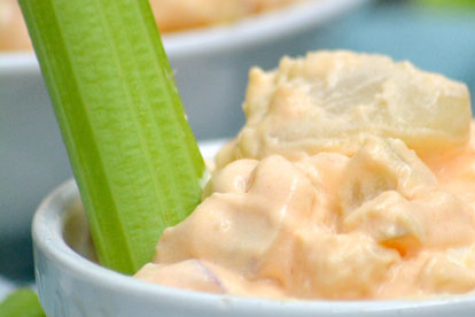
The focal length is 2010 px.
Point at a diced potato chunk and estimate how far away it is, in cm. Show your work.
Location: (350, 105)
Edges: (244, 107), (469, 102)
Size in pixels = sqrt((469 - 244)**2 + (107 - 102)**2) = 225 px
Physical size ~ 3.4 cm
Depth = focal length * physical size / size in pixels = 2010 * 3.4 / 225 = 30.4 cm
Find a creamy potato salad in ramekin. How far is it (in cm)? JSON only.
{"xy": [368, 192], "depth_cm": 29.4}
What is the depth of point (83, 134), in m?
0.307
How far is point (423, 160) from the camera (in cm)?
30.8
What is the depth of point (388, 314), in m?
0.277
